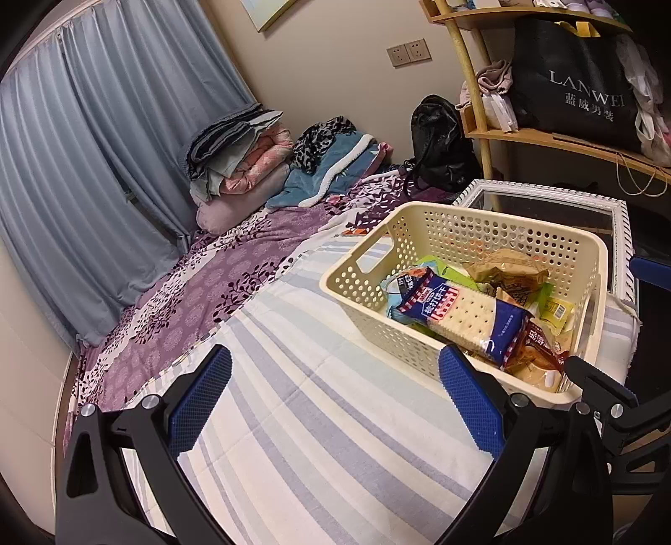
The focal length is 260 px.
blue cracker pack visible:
Yes.
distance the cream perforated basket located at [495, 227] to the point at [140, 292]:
158.0 centimetres.
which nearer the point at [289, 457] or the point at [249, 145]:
The point at [289, 457].
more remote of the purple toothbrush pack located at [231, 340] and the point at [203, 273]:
Can't see any purple toothbrush pack.
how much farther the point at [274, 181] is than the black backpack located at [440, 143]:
59.5 centimetres.
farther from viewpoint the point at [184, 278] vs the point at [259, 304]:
The point at [184, 278].
